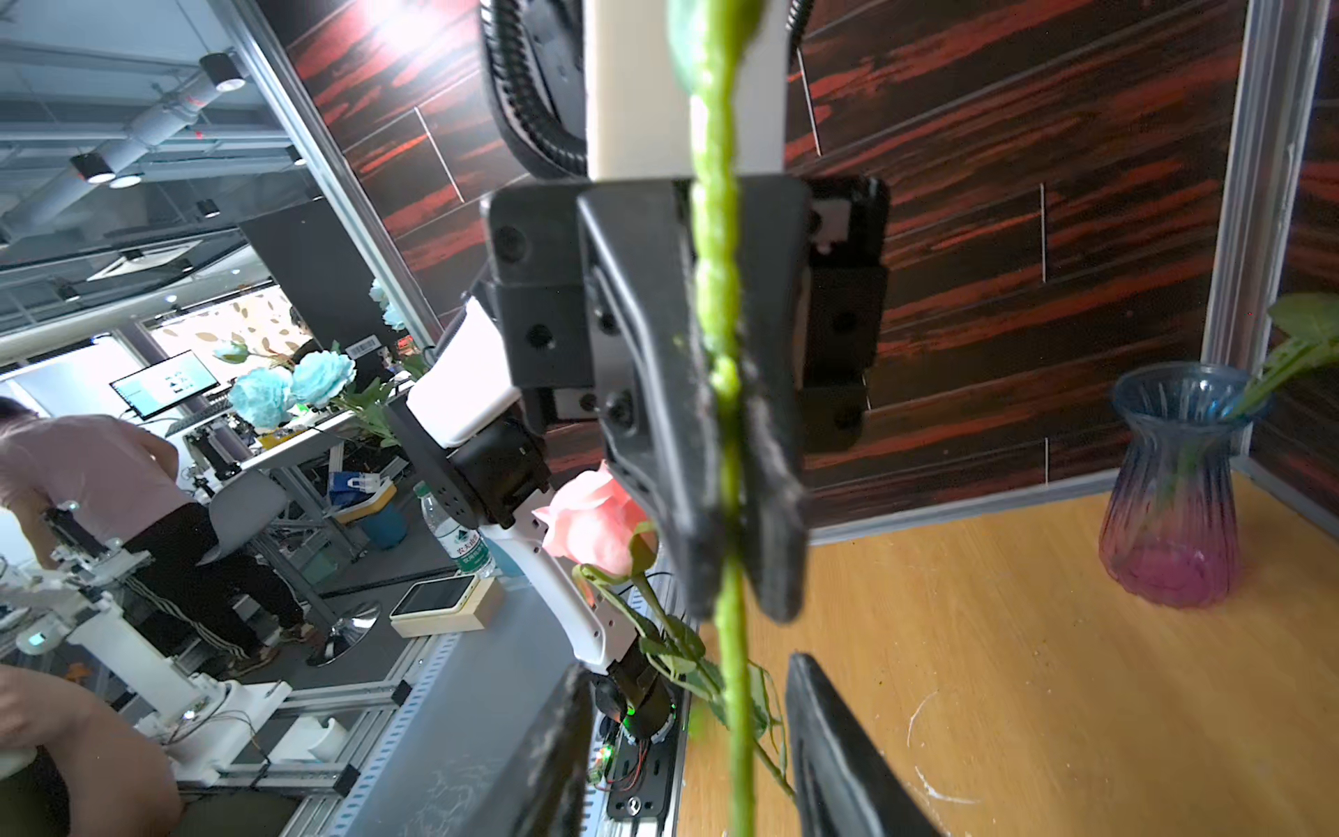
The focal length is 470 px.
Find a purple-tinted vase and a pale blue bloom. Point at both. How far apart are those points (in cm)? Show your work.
Purple-tinted vase: pixel (1169, 527), depth ≈ 46.4 cm
Pale blue bloom: pixel (323, 373), depth ≈ 66.4 cm
Difference across the image ≈ 100.4 cm
Depth difference = 66.4 - 46.4 = 20.0 cm
Distance = √(difference across the image² + depth difference²) = √(100.4² + 20.0²) = 102.4 cm
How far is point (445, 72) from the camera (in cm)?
60.0
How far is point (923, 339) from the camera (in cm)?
63.7
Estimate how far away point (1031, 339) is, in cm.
61.4
